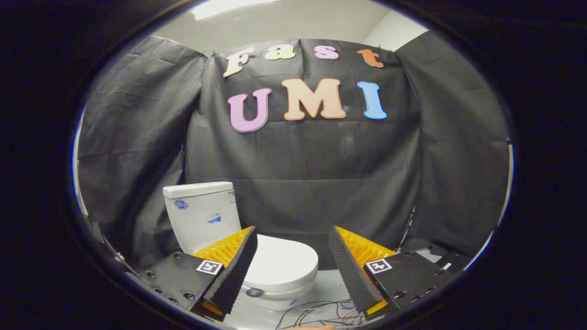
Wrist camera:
[request] Depth-wise, the boxy cistern at column 202, row 213 or the spot at pixel column 349, row 146: which comes first?
[reply] boxy cistern at column 202, row 213
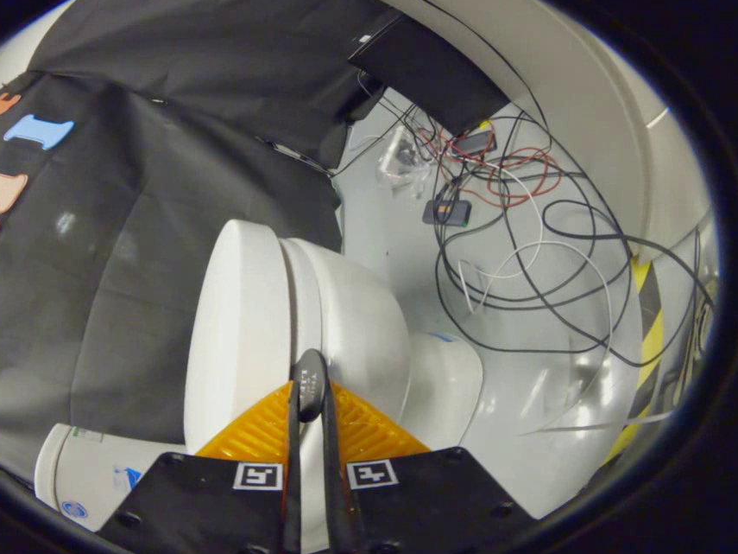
[request] Depth-wise, the small dark box at column 445, row 211 or the spot at pixel column 476, row 320: which comes first?
[reply] spot at pixel column 476, row 320
